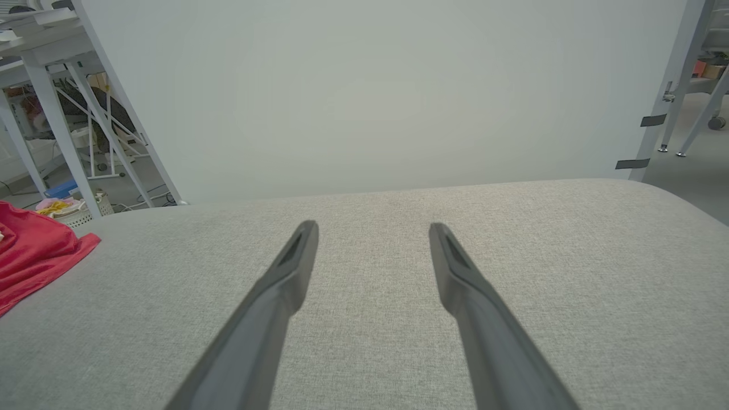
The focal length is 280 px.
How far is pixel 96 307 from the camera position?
0.300m

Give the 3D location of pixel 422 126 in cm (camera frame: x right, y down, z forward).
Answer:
(12.9, -17.0, 61.2)

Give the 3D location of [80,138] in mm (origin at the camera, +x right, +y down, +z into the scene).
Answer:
(-2351, -543, 2207)

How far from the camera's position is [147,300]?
29.8cm

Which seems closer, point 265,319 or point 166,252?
point 265,319

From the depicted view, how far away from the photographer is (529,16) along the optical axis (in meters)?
0.483

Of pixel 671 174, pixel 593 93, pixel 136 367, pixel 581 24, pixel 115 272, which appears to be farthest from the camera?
pixel 671 174

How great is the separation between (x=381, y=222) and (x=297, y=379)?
0.208m

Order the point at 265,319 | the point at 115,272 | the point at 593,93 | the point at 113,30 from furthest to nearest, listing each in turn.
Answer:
the point at 113,30 > the point at 593,93 > the point at 115,272 > the point at 265,319

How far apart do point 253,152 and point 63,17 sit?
556 mm

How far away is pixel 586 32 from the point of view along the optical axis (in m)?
0.481

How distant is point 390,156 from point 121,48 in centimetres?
67.9

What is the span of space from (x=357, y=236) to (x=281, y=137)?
1.421ft

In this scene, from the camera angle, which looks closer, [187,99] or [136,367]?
[136,367]

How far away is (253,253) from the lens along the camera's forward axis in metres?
0.344

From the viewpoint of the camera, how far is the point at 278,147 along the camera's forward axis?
2.279 feet

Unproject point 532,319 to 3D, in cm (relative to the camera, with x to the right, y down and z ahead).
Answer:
(13.6, 9.3, 22.2)

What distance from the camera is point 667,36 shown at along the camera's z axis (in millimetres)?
460

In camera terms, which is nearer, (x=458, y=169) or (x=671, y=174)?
(x=458, y=169)

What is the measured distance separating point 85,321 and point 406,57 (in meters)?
0.625

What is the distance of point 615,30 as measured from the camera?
471 millimetres

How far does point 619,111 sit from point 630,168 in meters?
0.141

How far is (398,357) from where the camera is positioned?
0.210m
